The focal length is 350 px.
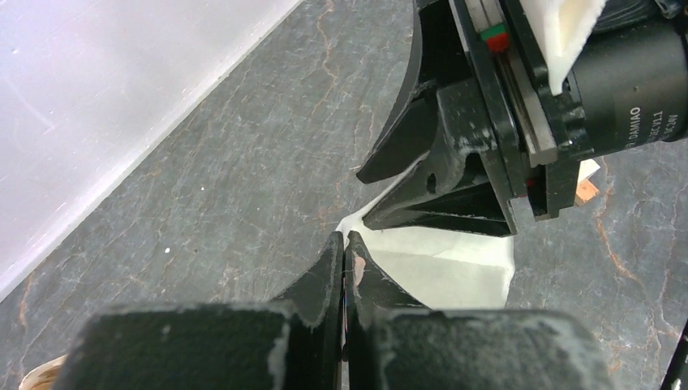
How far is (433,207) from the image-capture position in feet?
0.545

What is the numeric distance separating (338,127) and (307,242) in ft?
0.594

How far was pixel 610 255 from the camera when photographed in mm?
402

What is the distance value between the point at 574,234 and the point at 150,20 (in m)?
0.624

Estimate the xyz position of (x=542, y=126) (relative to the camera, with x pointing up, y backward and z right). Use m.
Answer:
(0.019, -0.095, 0.053)

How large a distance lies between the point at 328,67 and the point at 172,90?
25.4 cm

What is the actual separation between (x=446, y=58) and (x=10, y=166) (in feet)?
1.829

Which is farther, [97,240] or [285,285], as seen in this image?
[97,240]

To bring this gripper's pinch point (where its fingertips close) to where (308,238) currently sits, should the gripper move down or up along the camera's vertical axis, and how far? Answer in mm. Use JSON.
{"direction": "down", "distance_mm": 37}

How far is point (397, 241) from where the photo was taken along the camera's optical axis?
176 millimetres

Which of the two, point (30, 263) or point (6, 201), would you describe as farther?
point (30, 263)

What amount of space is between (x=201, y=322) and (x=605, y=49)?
0.426 feet

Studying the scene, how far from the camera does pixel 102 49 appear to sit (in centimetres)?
45.7

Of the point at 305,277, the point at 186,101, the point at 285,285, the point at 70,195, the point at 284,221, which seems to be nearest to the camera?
the point at 305,277

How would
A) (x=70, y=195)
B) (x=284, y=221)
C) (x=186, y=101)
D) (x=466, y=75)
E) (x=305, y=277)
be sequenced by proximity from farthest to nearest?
(x=186, y=101)
(x=70, y=195)
(x=284, y=221)
(x=466, y=75)
(x=305, y=277)

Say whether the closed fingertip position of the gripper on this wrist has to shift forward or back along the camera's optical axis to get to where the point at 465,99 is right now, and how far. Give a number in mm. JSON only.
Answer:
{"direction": "back", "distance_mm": 46}

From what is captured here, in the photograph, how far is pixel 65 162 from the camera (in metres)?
0.487

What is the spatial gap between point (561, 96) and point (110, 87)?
1.861 ft

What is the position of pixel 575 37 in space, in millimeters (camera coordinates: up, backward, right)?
(41, -90, 59)

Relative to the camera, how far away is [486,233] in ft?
0.554

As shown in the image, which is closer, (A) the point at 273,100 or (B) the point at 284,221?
(B) the point at 284,221

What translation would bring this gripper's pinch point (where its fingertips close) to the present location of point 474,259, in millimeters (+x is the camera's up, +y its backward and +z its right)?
(-13, -25, 64)

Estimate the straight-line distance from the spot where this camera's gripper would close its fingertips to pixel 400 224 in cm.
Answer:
3.8

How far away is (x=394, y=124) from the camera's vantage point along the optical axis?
172 mm

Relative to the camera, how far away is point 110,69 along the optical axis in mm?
477

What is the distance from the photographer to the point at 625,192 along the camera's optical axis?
429 mm

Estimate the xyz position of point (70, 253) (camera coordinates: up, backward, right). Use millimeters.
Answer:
(-82, -498, -401)
